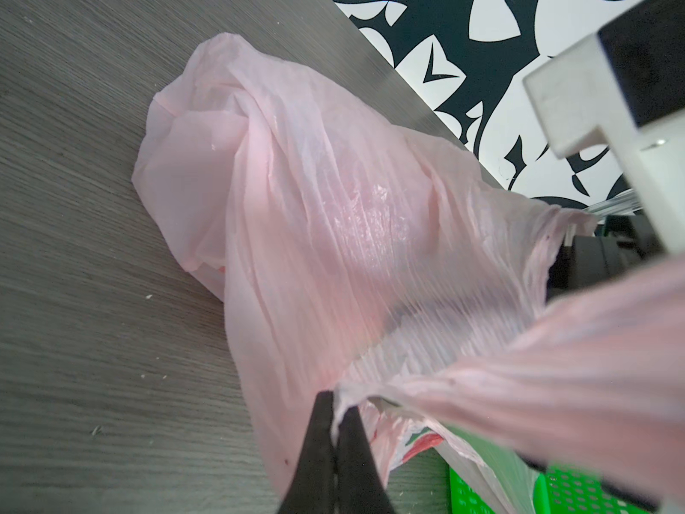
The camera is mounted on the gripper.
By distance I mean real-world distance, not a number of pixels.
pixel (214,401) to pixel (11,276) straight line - 12.1 centimetres.
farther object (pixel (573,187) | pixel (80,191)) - Pixel (573,187).
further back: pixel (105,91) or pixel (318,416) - Pixel (105,91).
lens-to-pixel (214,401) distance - 17.8 centimetres.
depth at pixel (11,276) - 13.3 centimetres.
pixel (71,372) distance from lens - 13.8 centimetres.
